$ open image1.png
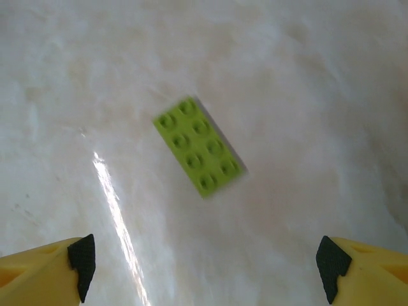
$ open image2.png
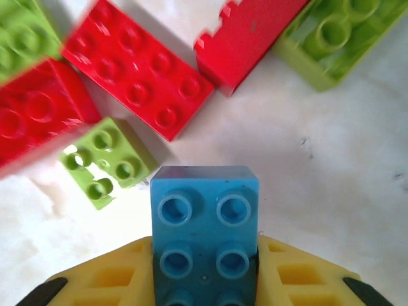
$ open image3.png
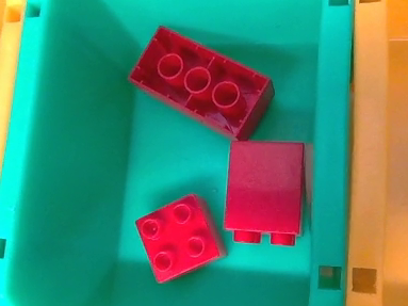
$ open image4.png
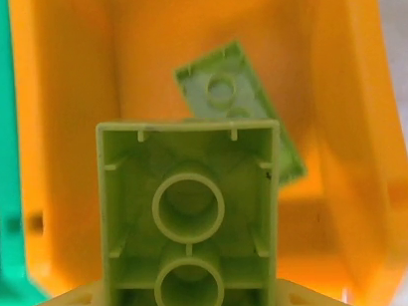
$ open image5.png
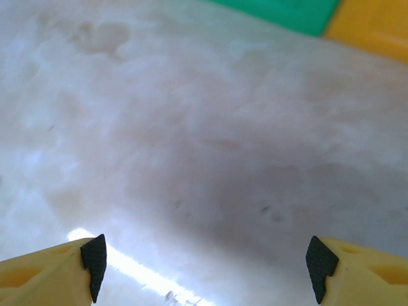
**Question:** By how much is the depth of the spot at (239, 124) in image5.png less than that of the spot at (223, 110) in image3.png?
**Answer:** 4.2 cm

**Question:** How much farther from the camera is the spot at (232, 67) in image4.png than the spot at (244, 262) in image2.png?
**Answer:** 9.2 cm

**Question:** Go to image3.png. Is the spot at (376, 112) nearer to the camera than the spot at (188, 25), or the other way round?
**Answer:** The spot at (376, 112)

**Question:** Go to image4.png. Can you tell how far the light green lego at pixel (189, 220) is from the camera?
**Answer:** 7.5 cm

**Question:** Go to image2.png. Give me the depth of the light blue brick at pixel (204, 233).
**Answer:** 7.3 cm

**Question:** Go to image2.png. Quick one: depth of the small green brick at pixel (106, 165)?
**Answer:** 11.7 cm

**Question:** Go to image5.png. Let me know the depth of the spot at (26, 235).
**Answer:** 16.7 cm

